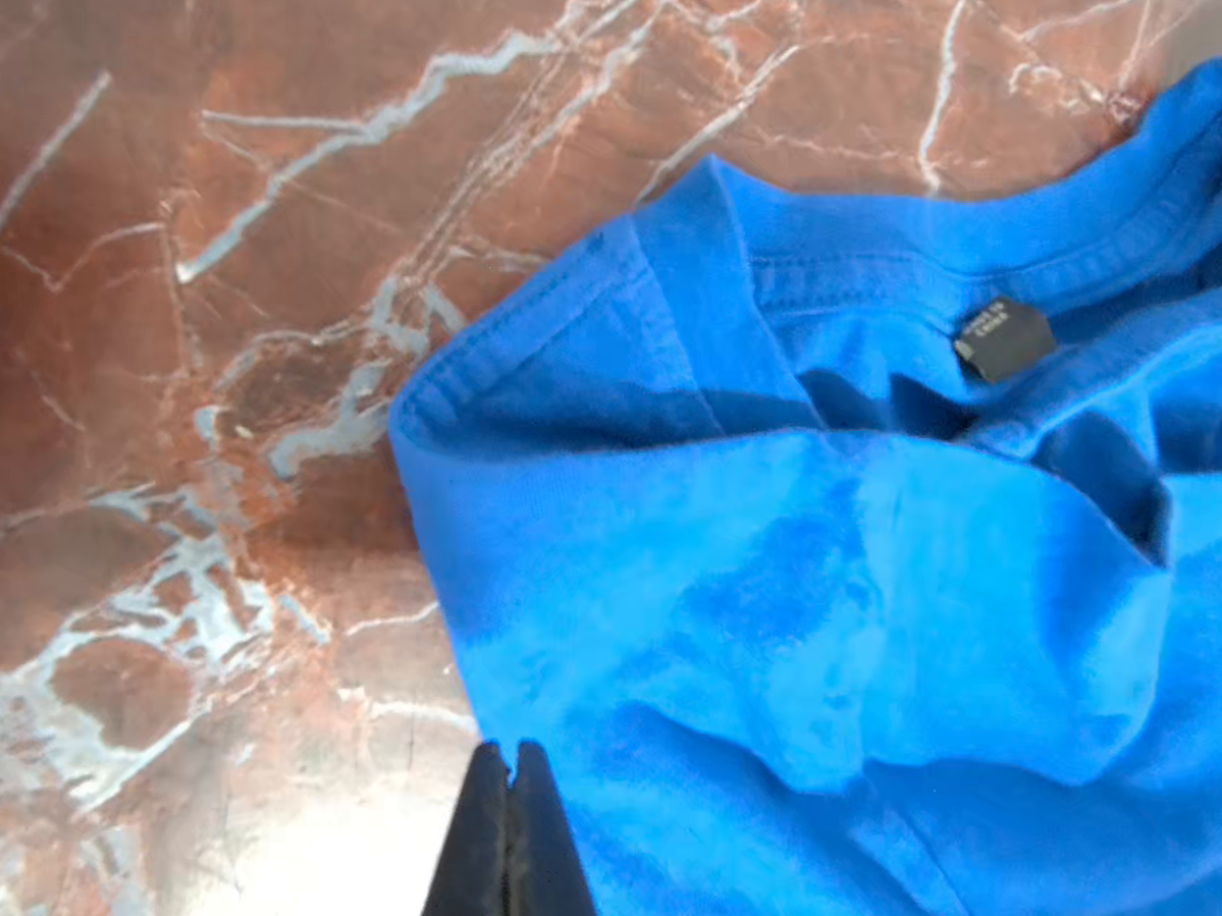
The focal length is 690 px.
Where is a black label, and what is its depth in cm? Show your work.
Position in the image: (1006, 336)
Edge pixels: (972, 367), (1039, 312)
Size in the image = sqrt((1039 - 972)**2 + (367 - 312)**2) = 87 px
Real size ~ 1.8 cm
Depth = focal length * real size / size in the image = 690 * 1.8 / 87 = 14.3 cm
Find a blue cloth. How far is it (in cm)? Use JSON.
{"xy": [938, 659], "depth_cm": 14.2}
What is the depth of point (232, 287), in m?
0.108
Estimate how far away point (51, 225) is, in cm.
10.0
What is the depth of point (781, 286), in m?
0.127
